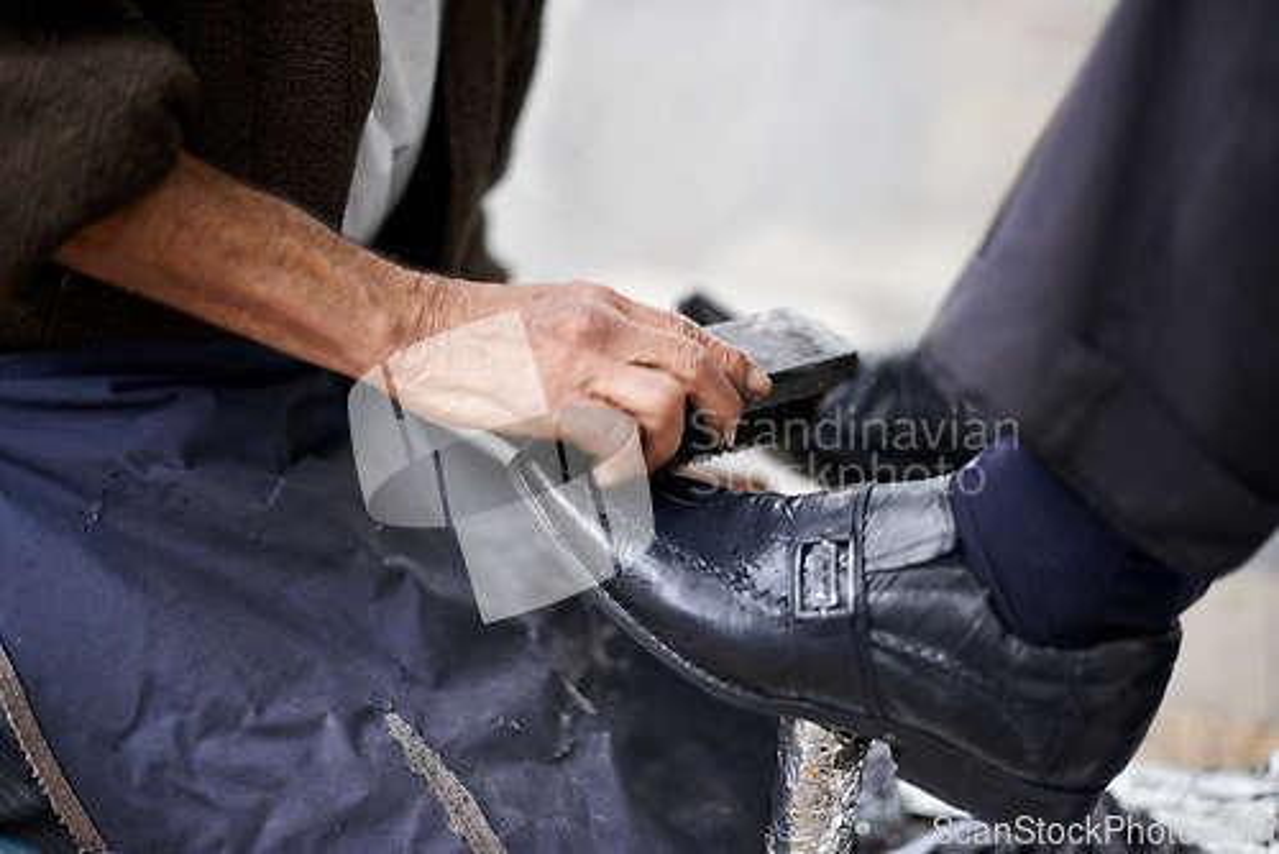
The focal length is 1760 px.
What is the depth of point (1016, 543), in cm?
68.8
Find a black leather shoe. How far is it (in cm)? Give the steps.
Location: (870, 637)
Endpoints: (512, 474), (1131, 750)
Size in the image = √((1131 - 512)² + (750 - 474)²) = 678 px
Real size ≈ 27.1 cm
Distance from the camera = focal length × real size / size in the image = 1760 × 27.1 / 678 = 70.3 cm
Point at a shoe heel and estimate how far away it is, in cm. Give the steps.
Location: (988, 788)
Endpoints: (894, 758), (1085, 816)
Size in the image = √((1085 - 894)² + (816 - 758)²) = 200 px
Real size ≈ 8.1 cm
Distance from the camera = focal length × real size / size in the image = 1760 × 8.1 / 200 = 71.3 cm
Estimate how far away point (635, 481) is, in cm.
74.0
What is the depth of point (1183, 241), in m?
0.61
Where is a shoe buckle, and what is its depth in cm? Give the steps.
Location: (822, 579)
Endpoints: (817, 614), (824, 538)
Size in the image = √((824 - 817)² + (614 - 538)²) = 76 px
Real size ≈ 3.1 cm
Distance from the camera = focal length × real size / size in the image = 1760 × 3.1 / 76 = 71.8 cm
